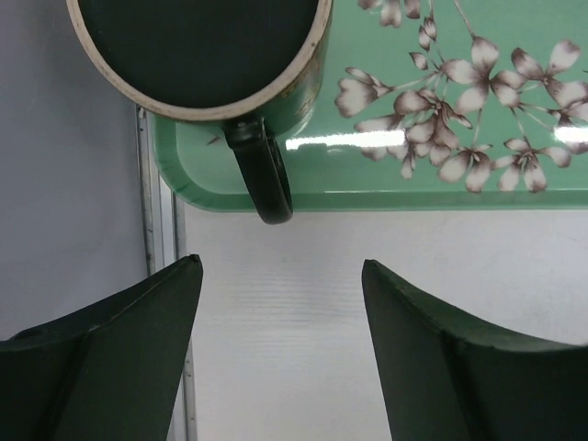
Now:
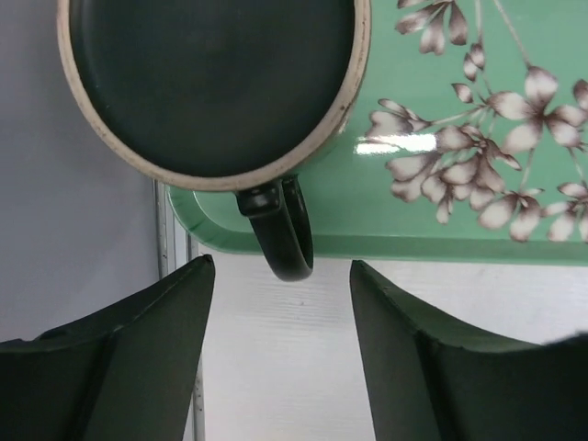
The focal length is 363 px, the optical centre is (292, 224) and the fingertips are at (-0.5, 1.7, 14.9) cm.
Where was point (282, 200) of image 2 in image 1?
[264, 135]
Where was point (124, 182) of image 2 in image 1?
[110, 154]
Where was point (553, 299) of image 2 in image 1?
[506, 244]
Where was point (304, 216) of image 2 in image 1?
[283, 171]
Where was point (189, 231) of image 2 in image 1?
[176, 195]
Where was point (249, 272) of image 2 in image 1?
[233, 232]
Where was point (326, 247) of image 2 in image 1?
[307, 203]
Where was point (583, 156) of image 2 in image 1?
[524, 115]
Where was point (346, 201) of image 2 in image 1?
[324, 163]
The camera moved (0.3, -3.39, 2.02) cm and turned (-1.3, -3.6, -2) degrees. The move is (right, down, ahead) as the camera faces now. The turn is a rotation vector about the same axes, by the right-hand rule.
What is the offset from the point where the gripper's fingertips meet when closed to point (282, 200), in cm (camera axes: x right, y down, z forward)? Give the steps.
In image 1: (264, 135)
Lens distortion: small
With the camera's turn undone = (264, 135) rotated by (1.3, 3.6, 2) degrees = (290, 126)
Disparity in y = 126 - 200 = -74 px
Pixels from centre = 126 - 224 = -98 px
Depth = (focal length * move down - pixels from centre * move ahead) / disparity = (363 * (-3.39) - (-98) * 2.02) / (-74) = (-1230.57 - (-197.96)) / (-74) = -1032.61 / (-74) = 14.0 cm
Right of the camera = (x - centre x) * depth / focal length = (282 - 292) * 14.0 / 363 = -0.4 cm
Down from the camera = (y - centre y) * depth / focal length = (200 - 224) * 14.0 / 363 = -0.9 cm
Offset = (right, down, depth) - fingertips = (-0.4, -0.9, 14.0) - (-0.5, 1.7, 14.9) = (0.1, -2.6, -0.9) cm
Would closing now pinch that exact spot? no
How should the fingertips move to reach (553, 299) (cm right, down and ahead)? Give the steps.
In image 1: (506, 244)
Lens distortion: small
With the camera's turn undone = (506, 244) rotated by (1.3, 3.6, 2) degrees = (537, 245)
Disparity in y = 245 - 299 = -54 px
Pixels from centre = 245 - 224 = 21 px
Depth = (focal length * move down - pixels from centre * move ahead) / disparity = (363 * (-3.39) - 21 * 2.02) / (-54) = (-1230.57 - 42.42) / (-54) = -1272.99 / (-54) = 23.6 cm
Right of the camera ≈ 17.3 cm
Down from the camera ≈ 5.0 cm
Offset = (right, down, depth) - fingertips = (17.3, 5.0, 23.6) - (-0.5, 1.7, 14.9) = (17.8, 3.3, 8.7) cm
Would closing now pinch that exact spot? no
